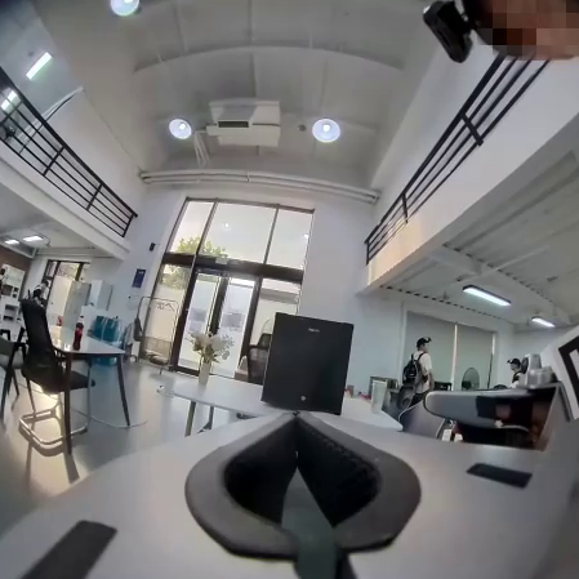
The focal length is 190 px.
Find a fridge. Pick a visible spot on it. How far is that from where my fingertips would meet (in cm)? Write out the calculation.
Where the fingertips would meet: at (308, 408), depth ≈ 11.0 cm
Fridge: at (307, 364), depth ≈ 96.0 cm
Forward = object depth − fingertip depth = 96.0 − 11.0 = 85.0 cm
Right of the fingertips ≈ 5.2 cm
Down from the fingertips ≈ 17.5 cm
Straight-line distance = √(forward² + right² + down²) = √(85.0² + 5.2² + 17.5²) = 86.9 cm
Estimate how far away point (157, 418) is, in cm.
177.7
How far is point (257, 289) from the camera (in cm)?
427.0
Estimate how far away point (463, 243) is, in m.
1.926
